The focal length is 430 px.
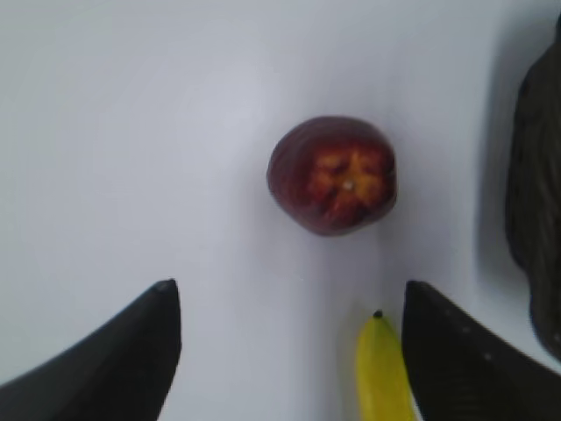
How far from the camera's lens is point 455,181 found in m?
0.26

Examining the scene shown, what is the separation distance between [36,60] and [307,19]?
6.19 inches

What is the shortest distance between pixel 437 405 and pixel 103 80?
23.7cm

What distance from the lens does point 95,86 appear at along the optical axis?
25.1 centimetres

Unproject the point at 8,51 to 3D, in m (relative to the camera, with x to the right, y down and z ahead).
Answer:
(-0.158, -0.084, 0.249)

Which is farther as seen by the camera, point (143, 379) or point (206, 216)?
point (206, 216)

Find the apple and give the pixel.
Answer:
(332, 175)

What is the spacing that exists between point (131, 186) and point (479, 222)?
0.21 meters

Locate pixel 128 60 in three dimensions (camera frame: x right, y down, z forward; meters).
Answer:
(-0.089, -0.080, 0.250)

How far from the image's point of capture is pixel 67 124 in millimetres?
254

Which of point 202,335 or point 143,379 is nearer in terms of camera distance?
point 143,379

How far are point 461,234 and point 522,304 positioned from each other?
58mm

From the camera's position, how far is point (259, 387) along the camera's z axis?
0.905 feet

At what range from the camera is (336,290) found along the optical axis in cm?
26.7

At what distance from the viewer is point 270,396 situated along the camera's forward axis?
27.6 cm

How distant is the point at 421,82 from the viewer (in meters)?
0.25

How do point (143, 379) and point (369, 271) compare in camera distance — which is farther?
point (369, 271)

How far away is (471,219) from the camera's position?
0.852ft
